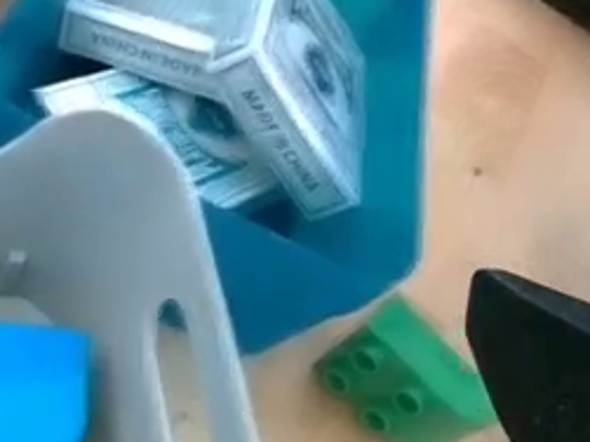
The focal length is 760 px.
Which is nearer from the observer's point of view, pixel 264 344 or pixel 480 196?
pixel 264 344

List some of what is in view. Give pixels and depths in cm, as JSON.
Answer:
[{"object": "grey tray", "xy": [76, 208], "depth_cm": 18.2}]

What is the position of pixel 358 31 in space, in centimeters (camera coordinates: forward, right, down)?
(32.6, 2.5, -7.9)

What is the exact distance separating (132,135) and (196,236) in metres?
0.03

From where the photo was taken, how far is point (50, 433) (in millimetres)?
167

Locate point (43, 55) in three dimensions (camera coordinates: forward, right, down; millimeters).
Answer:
(247, -86, -57)

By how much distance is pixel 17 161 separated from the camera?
0.559 feet

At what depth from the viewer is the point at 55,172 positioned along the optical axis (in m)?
0.17

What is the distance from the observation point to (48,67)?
256mm

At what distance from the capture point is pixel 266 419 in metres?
0.24

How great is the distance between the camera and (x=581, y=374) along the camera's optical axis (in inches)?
3.67

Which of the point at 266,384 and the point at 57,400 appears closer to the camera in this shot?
the point at 57,400

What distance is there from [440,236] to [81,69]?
0.524ft

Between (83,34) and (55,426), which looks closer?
(55,426)

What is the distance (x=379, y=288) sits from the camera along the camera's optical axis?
0.678ft

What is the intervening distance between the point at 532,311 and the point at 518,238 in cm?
26.0

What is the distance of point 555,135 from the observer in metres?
0.42

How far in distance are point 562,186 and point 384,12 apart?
0.13 metres
